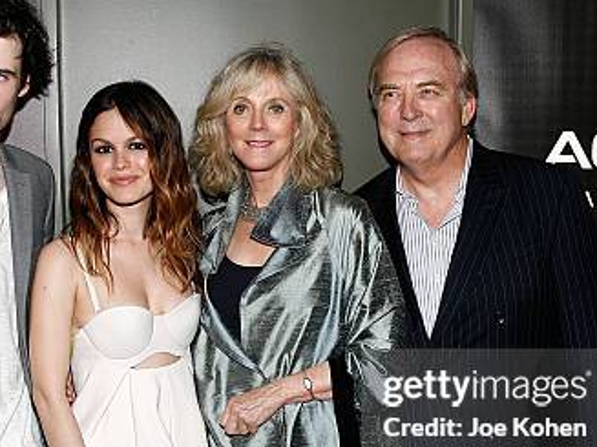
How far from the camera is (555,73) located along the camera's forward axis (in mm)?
2938

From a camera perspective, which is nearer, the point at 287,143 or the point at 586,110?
the point at 287,143

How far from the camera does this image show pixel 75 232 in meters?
2.11

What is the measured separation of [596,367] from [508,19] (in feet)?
4.09

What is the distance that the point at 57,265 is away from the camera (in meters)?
2.03

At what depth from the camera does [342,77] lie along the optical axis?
2861mm

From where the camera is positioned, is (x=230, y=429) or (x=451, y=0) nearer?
(x=230, y=429)

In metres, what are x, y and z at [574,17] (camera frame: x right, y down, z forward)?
(0.88, -0.66, 2.94)

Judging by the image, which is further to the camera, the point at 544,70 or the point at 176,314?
the point at 544,70

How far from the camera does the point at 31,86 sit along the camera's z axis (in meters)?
2.29

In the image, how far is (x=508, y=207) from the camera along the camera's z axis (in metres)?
2.20

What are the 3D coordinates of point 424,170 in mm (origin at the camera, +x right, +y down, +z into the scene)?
(315, -131, 2260)

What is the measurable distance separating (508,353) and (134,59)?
1436 mm

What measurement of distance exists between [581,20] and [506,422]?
139 centimetres

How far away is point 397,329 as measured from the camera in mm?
2131

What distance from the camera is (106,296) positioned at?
6.75 ft

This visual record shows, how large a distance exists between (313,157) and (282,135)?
4.1 inches

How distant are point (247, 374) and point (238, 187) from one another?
1.69 feet

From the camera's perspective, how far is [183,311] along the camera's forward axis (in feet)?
7.04

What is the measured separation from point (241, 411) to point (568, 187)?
967mm

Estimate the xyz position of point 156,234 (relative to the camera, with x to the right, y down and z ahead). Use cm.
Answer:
(-35, 3, 221)
